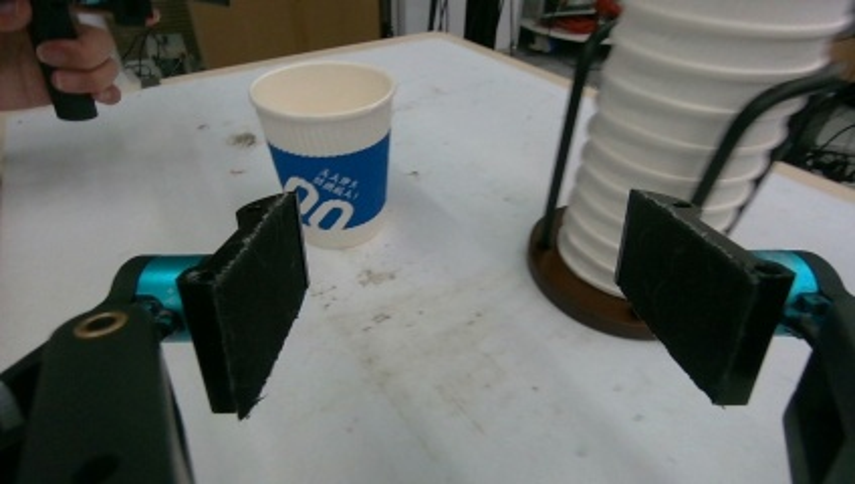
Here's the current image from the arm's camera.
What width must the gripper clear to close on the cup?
2.4 inches
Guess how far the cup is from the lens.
10.4 inches
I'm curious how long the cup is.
4.3 inches
